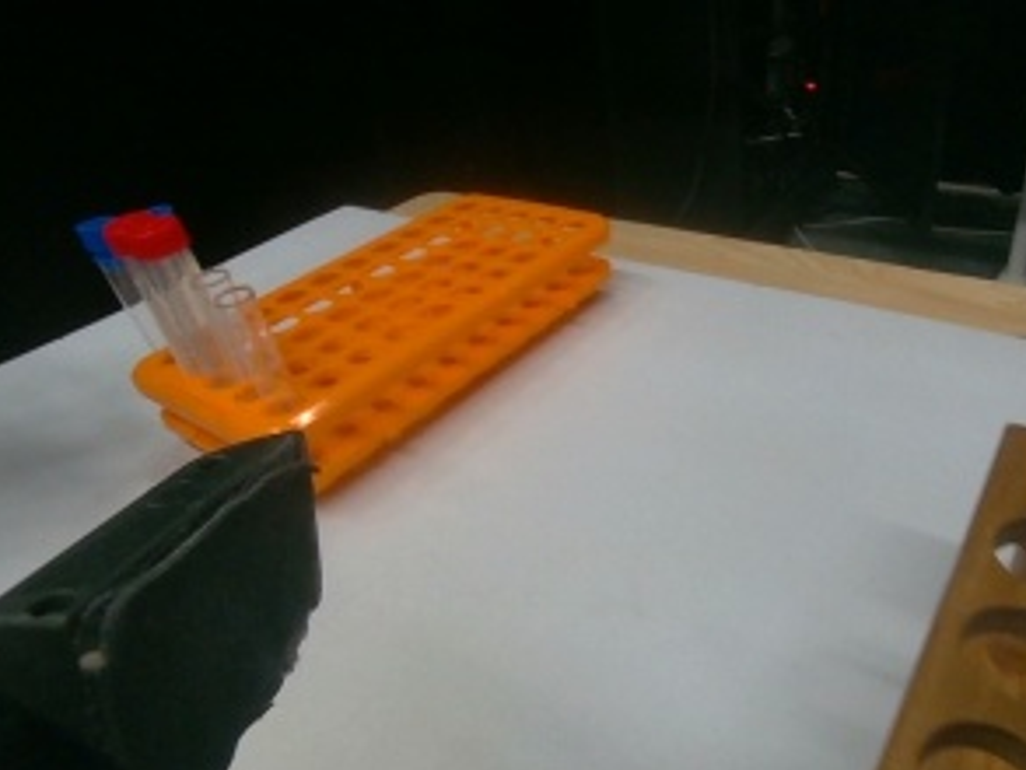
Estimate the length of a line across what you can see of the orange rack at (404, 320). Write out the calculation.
Physical span ≈ 24.2 cm
Edges: (197, 443), (608, 231)
Span in the image = √((608 - 197)² + (443 - 231)²) = 462 px
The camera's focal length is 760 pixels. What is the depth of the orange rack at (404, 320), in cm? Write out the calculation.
Depth = focal length · physical span / span in the image = 760 · 24.2 / 462 = 39.8 cm
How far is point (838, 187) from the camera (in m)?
2.13
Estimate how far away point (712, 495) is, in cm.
31.7
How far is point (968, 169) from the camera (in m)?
1.96
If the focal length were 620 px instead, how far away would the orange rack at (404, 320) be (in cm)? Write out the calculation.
Depth = focal length · physical span / span in the image = 620 · 24.2 / 462 = 32.5 cm
